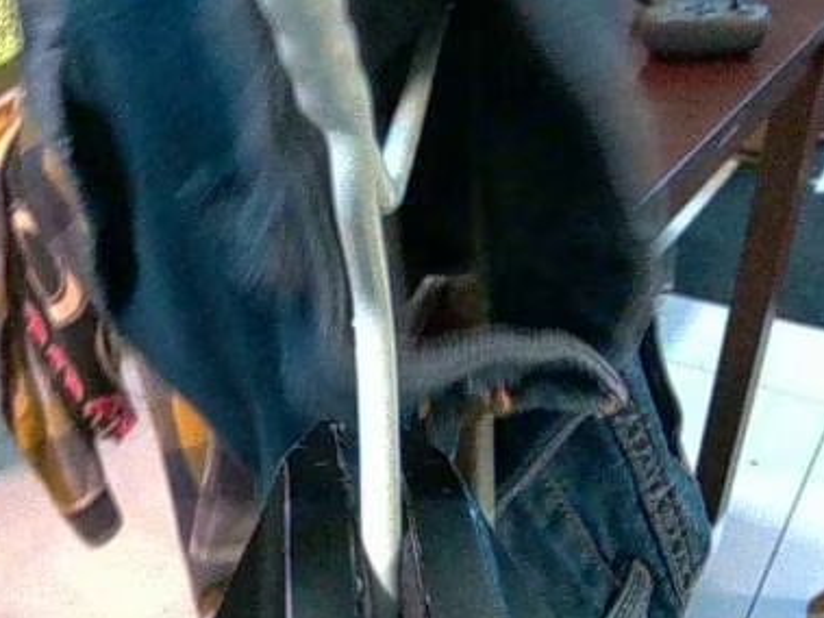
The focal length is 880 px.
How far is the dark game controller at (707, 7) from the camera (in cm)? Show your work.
Actual size ~ 10.5 cm
Endpoints: (637, 12), (765, 4)
Size in the image = sqrt((765 - 637)**2 + (12 - 4)**2) = 128 px
Distance from the camera = focal length * actual size / size in the image = 880 * 10.5 / 128 = 72.2 cm
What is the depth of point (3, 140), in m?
0.67
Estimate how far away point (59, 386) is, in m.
0.78
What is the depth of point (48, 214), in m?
0.63
